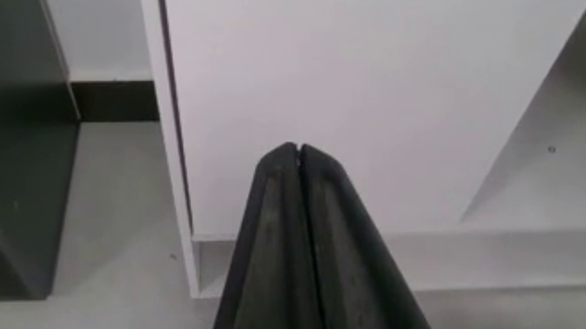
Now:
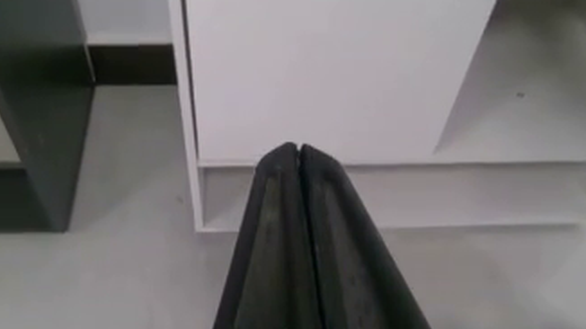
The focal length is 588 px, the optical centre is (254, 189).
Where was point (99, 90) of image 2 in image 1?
[85, 128]
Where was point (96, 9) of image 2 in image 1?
[76, 44]
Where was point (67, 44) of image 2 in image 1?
[47, 81]
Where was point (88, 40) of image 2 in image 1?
[71, 77]
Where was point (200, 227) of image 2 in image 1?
[196, 294]
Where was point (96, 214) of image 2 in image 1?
[81, 276]
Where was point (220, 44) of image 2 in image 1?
[216, 123]
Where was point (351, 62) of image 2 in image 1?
[370, 139]
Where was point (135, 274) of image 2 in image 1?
out of view
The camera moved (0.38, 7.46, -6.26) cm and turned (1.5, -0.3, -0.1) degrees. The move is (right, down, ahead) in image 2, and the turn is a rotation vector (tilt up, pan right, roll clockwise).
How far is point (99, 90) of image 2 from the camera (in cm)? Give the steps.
Same point in image 1: (85, 128)
Lens distortion: small
Corrected for the turn = (85, 128) rotated by (-1.5, 0.3, 0.1) degrees = (89, 143)
Shift in y = 143 − 90 = 53 px
Pixels from centre = 143 − 189 = -46 px
Depth = (focal length × move down − pixels from centre × move ahead) / shift = (588 × 7.46 − (-46) × (-6.26)) / 53 = (4386.48 − 287.96) / 53 = 4098.52 / 53 = 77.3 cm
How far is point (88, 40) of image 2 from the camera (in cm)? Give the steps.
Same point in image 1: (71, 77)
Lens distortion: small
Corrected for the turn = (71, 77) rotated by (-1.5, 0.3, 0.1) degrees = (75, 93)
Shift in y = 93 − 40 = 53 px
Pixels from centre = 93 − 189 = -96 px
Depth = (focal length × move down − pixels from centre × move ahead) / shift = (588 × 7.46 − (-96) × (-6.26)) / 53 = (4386.48 − 600.96) / 53 = 3785.52 / 53 = 71.4 cm
